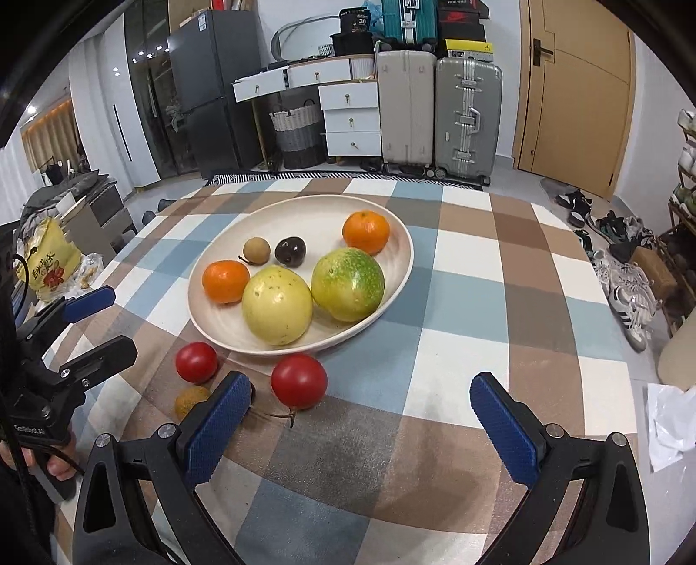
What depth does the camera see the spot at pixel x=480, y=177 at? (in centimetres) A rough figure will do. 138 cm.
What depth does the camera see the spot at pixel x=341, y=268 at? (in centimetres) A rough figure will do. 17 cm.
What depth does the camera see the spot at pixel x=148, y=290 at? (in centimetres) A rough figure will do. 26 cm.
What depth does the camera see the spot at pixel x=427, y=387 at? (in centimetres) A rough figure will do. 17 cm.
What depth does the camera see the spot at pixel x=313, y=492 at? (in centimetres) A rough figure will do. 13 cm.
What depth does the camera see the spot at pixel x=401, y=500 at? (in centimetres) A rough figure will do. 12 cm.
